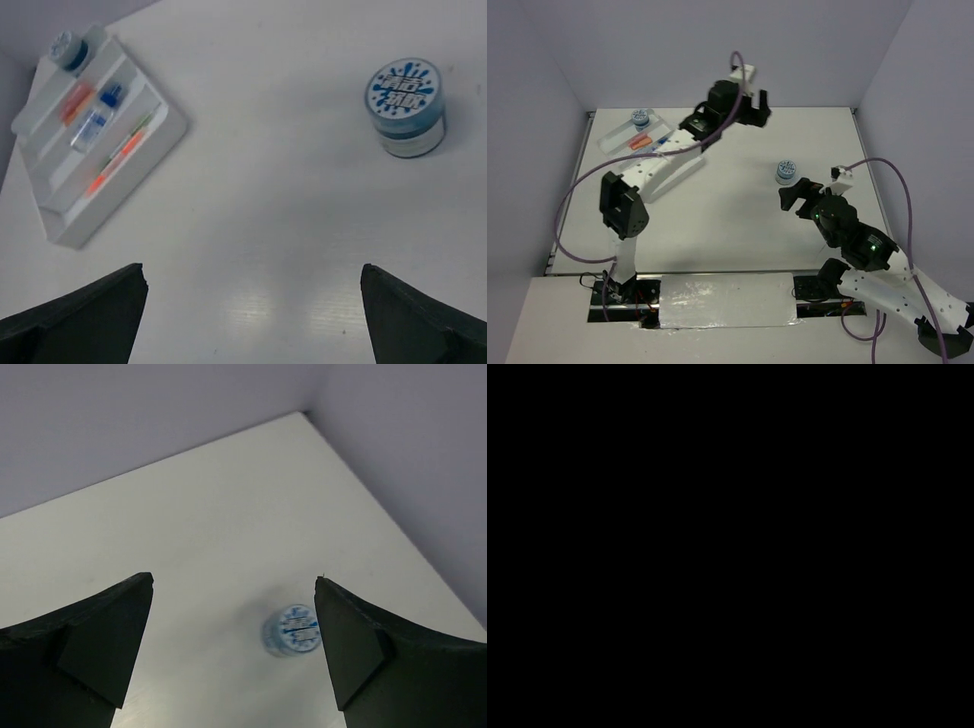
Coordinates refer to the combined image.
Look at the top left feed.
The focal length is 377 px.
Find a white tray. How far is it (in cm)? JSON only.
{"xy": [65, 211], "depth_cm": 60.4}
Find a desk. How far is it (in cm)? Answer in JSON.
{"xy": [268, 220], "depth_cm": 42.5}
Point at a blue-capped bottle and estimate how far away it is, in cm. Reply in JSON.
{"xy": [97, 119], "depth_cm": 60.6}
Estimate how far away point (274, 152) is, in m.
0.45
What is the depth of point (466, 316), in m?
0.09
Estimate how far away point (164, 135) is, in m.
0.51
